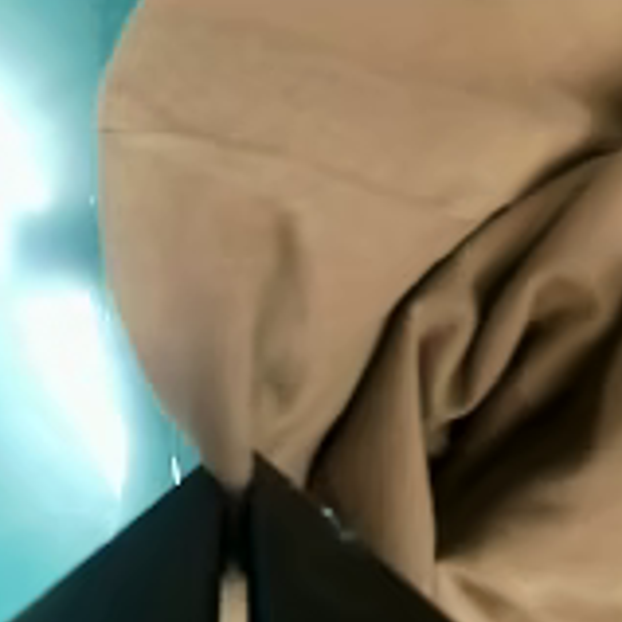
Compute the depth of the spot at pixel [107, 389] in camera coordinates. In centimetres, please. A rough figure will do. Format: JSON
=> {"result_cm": 23}
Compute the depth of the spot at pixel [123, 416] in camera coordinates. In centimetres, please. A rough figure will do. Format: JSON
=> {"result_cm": 23}
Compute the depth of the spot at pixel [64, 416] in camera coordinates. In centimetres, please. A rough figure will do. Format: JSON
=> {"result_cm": 23}
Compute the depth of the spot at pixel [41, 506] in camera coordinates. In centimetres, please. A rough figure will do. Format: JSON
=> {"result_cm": 24}
